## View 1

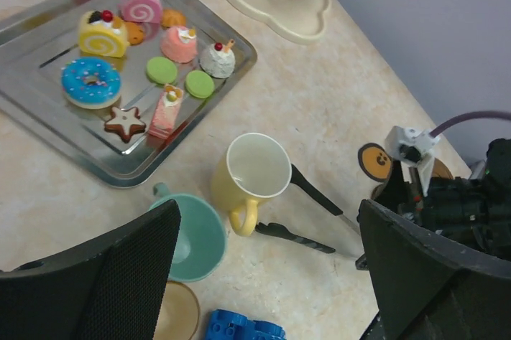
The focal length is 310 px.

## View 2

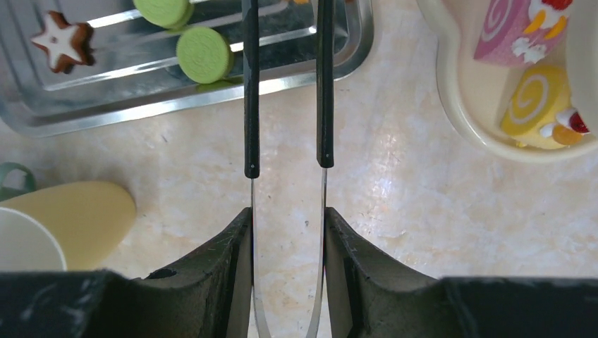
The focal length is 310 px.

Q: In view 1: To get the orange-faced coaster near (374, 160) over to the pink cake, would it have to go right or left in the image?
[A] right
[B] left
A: [B]
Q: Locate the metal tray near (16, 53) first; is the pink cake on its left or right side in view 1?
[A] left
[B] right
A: [B]
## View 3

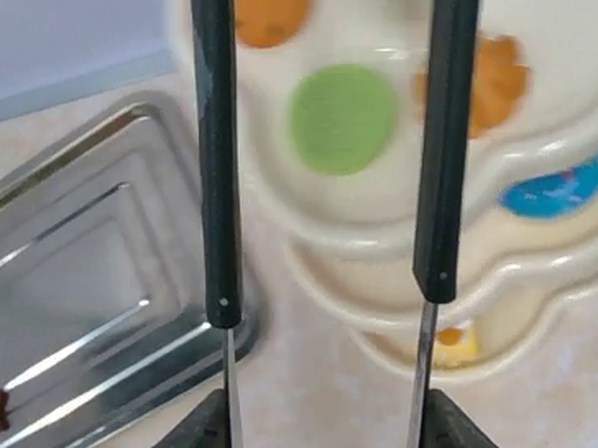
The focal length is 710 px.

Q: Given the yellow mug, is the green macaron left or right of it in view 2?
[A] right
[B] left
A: [A]
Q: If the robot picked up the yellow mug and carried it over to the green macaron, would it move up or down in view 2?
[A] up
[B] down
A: [A]
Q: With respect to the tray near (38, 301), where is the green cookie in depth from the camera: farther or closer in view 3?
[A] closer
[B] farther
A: [A]
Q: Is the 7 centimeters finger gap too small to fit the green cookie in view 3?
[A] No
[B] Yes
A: [A]
